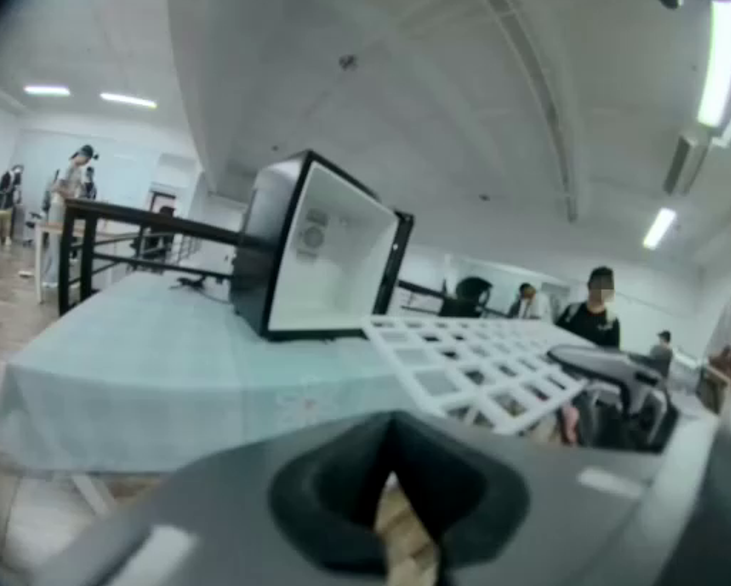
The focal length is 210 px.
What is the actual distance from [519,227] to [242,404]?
5306 millimetres

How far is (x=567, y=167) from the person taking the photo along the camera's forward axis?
83.06 inches

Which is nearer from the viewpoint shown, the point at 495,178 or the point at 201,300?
the point at 201,300

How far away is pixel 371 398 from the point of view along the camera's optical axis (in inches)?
21.14

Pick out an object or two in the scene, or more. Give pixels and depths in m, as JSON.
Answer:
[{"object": "fridge", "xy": [324, 247], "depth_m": 0.809}, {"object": "shelf", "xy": [480, 361], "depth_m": 0.138}]

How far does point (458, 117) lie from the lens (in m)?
2.38

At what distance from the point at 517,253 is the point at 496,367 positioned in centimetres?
508.5

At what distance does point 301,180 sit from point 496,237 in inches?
195.01

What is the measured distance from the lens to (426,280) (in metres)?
5.21

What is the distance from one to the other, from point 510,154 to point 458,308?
3.32 meters

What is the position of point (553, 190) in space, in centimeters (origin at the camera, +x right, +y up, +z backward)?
(343.0, 199.2, -292.6)

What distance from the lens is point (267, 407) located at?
0.37m

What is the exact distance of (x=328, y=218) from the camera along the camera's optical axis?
2.584 ft

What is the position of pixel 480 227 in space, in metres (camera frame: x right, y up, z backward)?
(2.614, 1.545, -4.413)

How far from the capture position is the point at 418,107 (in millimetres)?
2401

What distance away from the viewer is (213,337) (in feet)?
1.55

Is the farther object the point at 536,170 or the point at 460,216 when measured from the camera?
the point at 460,216

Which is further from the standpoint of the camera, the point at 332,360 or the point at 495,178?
the point at 495,178
